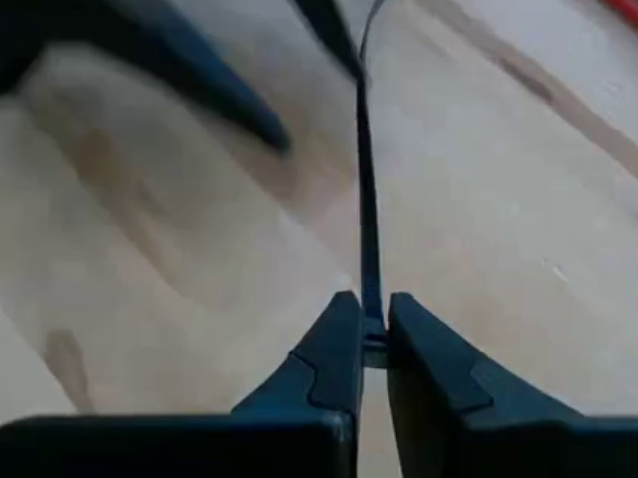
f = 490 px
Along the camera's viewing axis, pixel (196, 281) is 15.9 cm out.
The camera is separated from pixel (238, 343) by 15.1 cm.
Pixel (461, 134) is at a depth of 16.5 cm.
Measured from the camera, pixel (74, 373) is 15.4 cm away.
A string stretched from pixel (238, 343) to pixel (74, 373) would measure 5.3 cm.
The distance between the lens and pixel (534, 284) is 14.7 cm.
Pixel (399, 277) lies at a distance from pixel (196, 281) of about 6.5 cm.
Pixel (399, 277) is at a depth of 15.3 cm.
